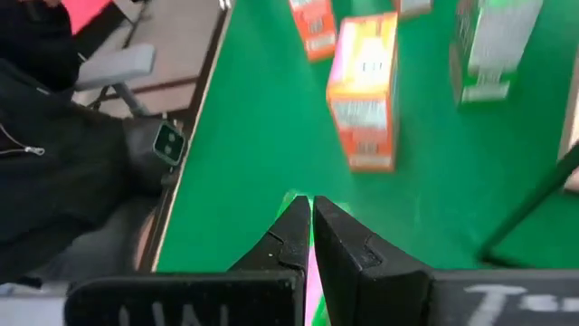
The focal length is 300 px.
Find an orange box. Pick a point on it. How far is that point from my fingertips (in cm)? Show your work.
Where the fingertips would meet: at (315, 211), depth ≈ 10.9 cm
Orange box: at (364, 91), depth ≈ 19.2 cm
Ahead = object depth - fingertip depth = 19.2 - 10.9 = 8.3 cm
Right of the fingertips ≈ 4.0 cm
Down from the fingertips ≈ -6.4 cm
Straight-line distance = √(ahead² + right² + down²) = √(8.3² + 4.0² + (-6.4)²) = 11.2 cm
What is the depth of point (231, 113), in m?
0.39
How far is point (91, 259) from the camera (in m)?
0.46
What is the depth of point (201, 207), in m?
0.34
